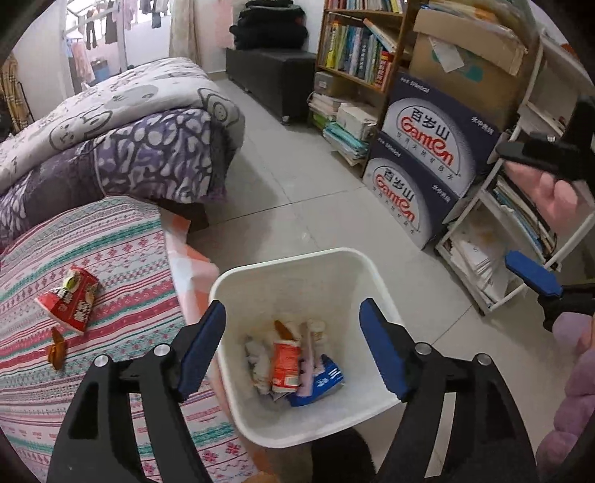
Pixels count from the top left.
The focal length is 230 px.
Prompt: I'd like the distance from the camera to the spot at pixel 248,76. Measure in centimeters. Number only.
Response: 122

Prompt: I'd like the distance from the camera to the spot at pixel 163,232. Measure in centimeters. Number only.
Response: 32

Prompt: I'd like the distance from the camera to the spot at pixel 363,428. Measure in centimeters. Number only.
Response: 38

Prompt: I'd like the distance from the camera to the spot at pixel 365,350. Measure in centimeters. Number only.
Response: 34

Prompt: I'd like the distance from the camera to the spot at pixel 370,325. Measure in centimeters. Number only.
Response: 10

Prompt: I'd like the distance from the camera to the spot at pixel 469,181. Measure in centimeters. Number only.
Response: 45

